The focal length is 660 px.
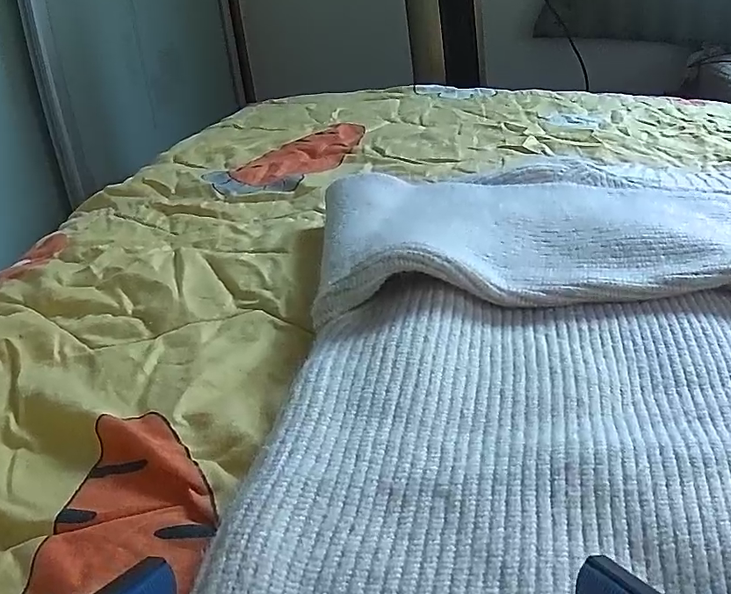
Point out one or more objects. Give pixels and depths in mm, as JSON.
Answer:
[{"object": "cream knitted sweater", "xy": [517, 456], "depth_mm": 205}, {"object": "yellow quilt", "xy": [34, 368], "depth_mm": 303}]

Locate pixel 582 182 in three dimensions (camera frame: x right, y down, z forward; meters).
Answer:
(0.145, -0.081, 0.424)

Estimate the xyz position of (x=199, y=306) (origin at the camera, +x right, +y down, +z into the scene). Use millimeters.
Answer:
(-87, 3, 340)

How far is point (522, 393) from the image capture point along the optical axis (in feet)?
0.78

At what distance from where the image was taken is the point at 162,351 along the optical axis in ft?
1.00

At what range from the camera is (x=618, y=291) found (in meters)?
0.29

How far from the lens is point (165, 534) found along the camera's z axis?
0.20m

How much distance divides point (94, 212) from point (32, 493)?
0.35 metres

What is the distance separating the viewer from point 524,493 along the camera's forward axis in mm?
192

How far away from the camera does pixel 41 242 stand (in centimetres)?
47.5

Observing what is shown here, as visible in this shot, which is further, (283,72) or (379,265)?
(283,72)

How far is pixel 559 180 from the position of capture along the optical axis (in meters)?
0.43

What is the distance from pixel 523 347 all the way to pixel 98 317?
0.743ft

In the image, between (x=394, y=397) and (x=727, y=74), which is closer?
(x=394, y=397)

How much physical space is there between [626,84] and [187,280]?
4.510 feet

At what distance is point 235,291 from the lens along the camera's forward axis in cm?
35.6

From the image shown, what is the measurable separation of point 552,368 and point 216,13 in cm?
150.2

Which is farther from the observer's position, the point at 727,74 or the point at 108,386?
the point at 727,74
